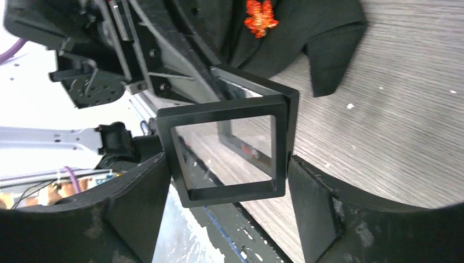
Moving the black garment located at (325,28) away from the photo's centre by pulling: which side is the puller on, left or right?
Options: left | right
right
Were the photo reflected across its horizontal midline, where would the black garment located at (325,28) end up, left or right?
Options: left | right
right
